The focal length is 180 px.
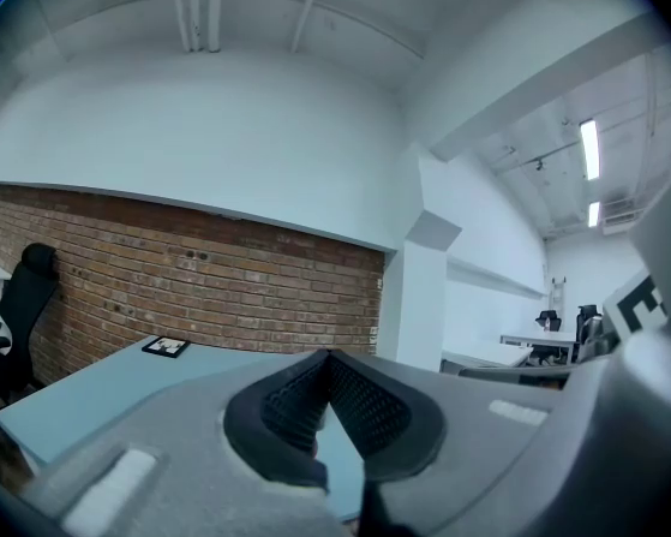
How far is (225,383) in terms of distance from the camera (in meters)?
0.063

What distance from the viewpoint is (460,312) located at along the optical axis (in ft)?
5.095

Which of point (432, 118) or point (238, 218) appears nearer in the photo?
point (238, 218)

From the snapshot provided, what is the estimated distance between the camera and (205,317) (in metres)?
0.780

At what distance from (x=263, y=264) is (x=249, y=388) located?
92.8 cm

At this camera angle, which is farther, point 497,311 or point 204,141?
point 497,311

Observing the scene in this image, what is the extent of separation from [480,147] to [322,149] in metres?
2.442

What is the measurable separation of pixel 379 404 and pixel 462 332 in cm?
202.0

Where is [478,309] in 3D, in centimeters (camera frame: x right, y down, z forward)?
(158.5, 46.3, 169.7)

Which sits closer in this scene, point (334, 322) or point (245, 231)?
point (245, 231)

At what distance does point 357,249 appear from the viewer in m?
1.148

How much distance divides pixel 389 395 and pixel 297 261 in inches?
37.90

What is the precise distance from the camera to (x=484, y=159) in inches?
78.09

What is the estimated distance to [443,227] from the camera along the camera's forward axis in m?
1.044

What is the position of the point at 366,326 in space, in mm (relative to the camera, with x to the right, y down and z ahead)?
(199, 369, 1121)

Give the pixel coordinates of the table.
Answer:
[96,383]

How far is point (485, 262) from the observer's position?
157.5 centimetres

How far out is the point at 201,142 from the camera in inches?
27.63
